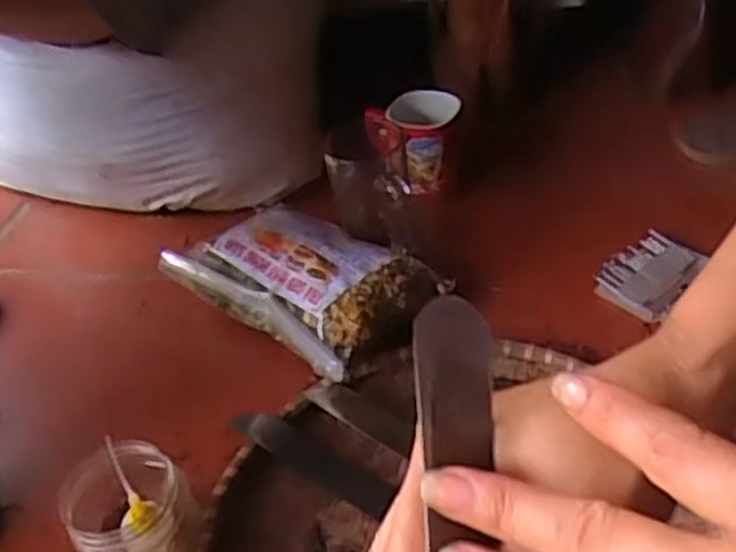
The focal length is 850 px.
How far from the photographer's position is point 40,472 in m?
0.693

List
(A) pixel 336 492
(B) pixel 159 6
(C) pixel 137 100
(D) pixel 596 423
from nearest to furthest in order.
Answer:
(D) pixel 596 423, (A) pixel 336 492, (B) pixel 159 6, (C) pixel 137 100

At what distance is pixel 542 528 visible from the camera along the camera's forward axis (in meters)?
0.217

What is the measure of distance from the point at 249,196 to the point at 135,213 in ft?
0.434

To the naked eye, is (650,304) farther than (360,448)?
Yes

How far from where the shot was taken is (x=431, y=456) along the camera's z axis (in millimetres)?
237

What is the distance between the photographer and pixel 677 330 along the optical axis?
0.259 metres

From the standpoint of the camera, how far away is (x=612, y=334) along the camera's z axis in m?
0.716

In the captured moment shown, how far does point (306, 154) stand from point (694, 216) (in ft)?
1.333

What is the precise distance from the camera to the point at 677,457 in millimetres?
198

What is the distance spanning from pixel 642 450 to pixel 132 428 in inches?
22.40

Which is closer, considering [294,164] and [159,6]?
[159,6]

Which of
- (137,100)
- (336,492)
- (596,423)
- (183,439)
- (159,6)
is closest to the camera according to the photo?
(596,423)

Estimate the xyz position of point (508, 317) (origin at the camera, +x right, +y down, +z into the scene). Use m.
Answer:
(0.122, 0.036, 0.729)

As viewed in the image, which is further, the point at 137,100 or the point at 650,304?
the point at 137,100

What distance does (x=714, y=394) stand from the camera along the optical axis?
249 mm

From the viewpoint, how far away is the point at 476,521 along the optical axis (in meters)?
0.231

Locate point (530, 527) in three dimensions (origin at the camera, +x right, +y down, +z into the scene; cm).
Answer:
(4.2, 6.5, 21.9)

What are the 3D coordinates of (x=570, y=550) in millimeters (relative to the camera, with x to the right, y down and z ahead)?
(50, 68, 208)

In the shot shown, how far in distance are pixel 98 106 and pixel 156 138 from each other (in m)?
0.064

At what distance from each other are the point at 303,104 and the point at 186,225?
0.177 meters

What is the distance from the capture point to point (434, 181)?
0.865 m

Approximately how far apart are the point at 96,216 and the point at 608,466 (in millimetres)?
807
